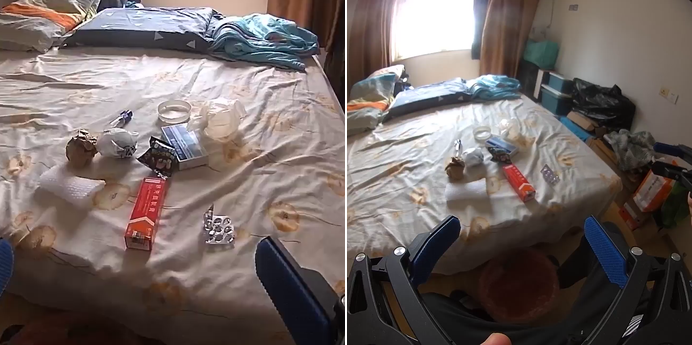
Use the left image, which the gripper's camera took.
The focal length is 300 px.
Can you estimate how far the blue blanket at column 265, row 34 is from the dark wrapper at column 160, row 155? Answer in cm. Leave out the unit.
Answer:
88.9
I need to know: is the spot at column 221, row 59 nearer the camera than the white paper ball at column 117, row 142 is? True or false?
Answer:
False.
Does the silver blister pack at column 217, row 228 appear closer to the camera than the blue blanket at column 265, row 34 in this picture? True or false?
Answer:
True.
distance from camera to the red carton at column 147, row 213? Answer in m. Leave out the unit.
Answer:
0.493
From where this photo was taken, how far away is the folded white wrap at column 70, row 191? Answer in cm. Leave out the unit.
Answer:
53.2
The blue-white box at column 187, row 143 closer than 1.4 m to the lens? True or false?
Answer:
True.
